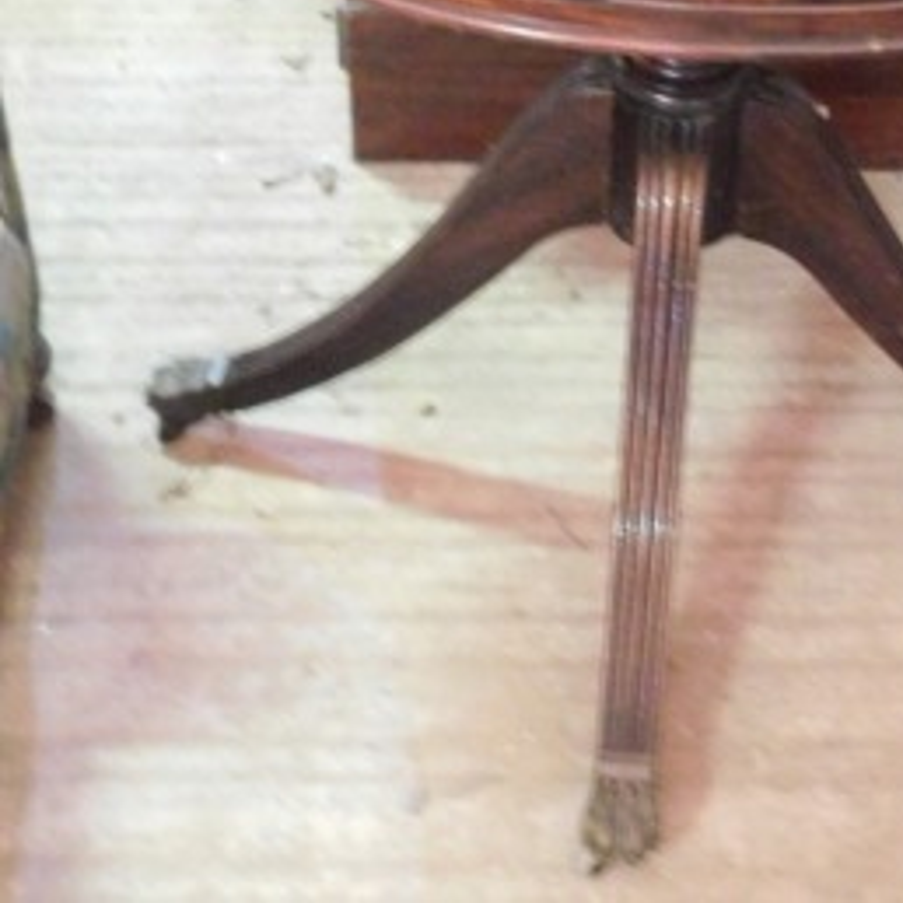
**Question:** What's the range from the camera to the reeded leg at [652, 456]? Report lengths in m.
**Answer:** Approx. 1.83 metres.

